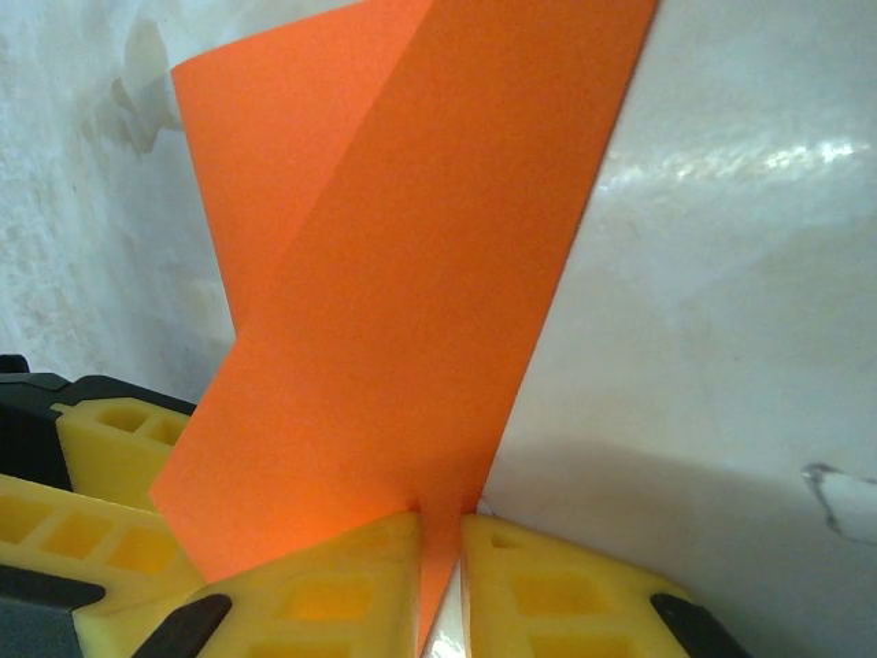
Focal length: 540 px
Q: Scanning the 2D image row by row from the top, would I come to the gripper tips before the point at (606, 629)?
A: Yes.
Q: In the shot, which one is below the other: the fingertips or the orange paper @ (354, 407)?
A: The fingertips.
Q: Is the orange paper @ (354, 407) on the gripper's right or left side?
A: Left.
